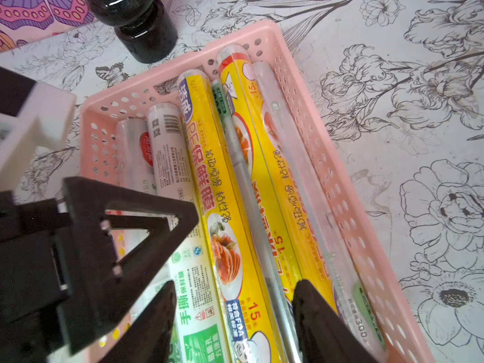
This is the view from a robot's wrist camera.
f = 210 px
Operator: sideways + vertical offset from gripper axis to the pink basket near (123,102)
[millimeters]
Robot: left: 147 and up: 47
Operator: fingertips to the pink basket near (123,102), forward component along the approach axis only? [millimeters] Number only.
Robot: 213
